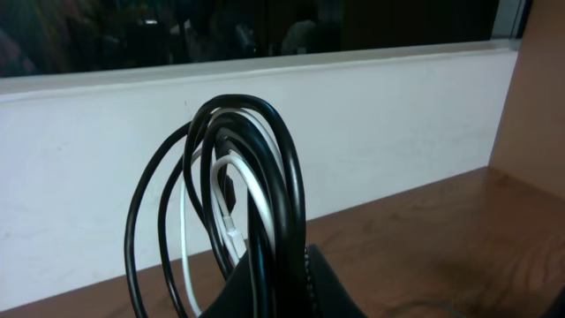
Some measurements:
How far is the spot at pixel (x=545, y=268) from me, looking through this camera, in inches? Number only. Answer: 21.6
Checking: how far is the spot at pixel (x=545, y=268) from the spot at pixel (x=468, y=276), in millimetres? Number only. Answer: 156
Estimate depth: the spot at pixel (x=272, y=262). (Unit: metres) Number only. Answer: 0.082
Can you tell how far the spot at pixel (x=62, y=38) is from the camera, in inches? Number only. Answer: 21.1
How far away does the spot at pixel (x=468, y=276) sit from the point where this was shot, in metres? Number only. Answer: 0.539
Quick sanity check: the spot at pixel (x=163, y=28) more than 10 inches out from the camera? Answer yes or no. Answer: yes
